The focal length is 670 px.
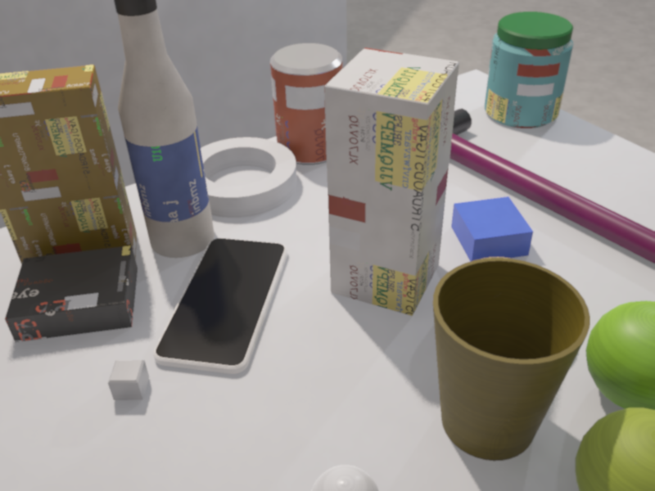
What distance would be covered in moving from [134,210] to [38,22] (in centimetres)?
38.2

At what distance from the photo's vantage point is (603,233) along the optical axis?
0.603 metres

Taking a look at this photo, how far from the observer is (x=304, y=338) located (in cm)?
52.4

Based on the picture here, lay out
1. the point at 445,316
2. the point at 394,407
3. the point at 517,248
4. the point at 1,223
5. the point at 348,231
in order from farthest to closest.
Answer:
the point at 1,223 > the point at 517,248 > the point at 348,231 > the point at 394,407 > the point at 445,316

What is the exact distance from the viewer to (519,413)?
0.393 meters

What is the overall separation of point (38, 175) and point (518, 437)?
1.338 ft

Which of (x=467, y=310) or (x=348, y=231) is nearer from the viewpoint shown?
(x=467, y=310)

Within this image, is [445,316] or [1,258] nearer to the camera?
[445,316]

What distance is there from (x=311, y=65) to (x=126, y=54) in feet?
0.693

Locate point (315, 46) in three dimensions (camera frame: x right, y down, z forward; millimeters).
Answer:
(-12, -209, 705)

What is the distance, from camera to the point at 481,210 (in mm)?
607

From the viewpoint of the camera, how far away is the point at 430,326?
532 mm

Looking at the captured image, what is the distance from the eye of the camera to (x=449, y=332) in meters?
0.377

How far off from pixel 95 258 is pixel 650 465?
1.430 ft

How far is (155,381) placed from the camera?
1.620ft

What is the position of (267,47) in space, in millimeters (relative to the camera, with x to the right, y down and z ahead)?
(-98, -322, 1090)

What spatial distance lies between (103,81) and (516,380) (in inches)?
31.43

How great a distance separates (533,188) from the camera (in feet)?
2.122

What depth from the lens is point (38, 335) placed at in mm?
528

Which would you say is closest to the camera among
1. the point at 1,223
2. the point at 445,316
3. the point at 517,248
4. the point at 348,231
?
the point at 445,316

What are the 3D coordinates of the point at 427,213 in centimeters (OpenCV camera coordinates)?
(7.5, -2.4, 50.0)

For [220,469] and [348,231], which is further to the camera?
[348,231]

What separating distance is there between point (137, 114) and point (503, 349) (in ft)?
1.066
